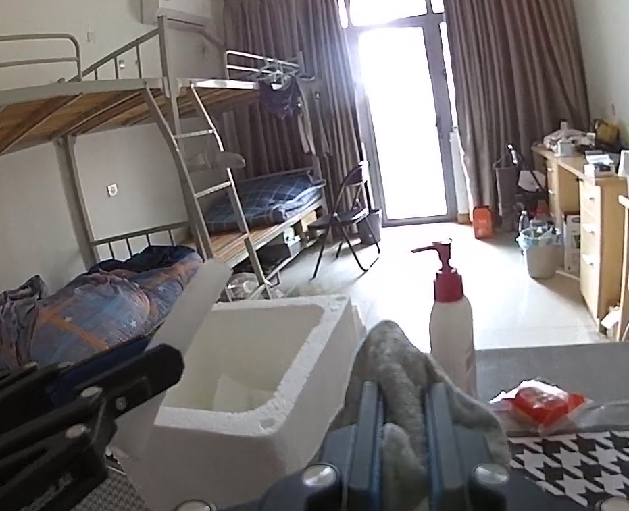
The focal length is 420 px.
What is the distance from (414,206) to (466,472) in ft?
13.039

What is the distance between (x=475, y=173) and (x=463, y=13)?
4.901 ft

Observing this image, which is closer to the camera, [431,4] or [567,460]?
[567,460]

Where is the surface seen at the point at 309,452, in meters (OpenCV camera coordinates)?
(-0.007, 0.122, 0.238)

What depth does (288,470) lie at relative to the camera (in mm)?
211

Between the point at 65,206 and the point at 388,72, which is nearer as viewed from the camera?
the point at 65,206

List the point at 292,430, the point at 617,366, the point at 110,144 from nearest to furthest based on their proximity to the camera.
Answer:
1. the point at 292,430
2. the point at 617,366
3. the point at 110,144

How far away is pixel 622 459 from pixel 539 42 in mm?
3688

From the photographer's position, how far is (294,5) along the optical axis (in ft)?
11.484

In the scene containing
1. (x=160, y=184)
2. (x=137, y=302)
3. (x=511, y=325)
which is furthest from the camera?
(x=160, y=184)

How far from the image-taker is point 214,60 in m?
3.852

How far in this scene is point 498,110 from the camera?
3180 millimetres

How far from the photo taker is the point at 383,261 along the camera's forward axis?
314.7cm

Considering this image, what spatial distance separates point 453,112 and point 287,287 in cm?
214.0

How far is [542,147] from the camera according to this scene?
2.738 m

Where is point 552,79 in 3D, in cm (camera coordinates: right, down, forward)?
(196.2, -159.7, 292.5)

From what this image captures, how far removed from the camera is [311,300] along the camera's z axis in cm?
36.1

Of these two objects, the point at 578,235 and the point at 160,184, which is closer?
the point at 578,235

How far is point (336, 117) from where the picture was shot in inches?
145.04

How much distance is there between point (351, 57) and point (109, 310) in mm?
3185

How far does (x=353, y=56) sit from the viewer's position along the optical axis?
3.588 metres

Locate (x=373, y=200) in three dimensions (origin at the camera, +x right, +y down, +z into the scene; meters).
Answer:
(0.561, -0.528, 3.941)

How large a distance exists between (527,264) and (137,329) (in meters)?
2.196
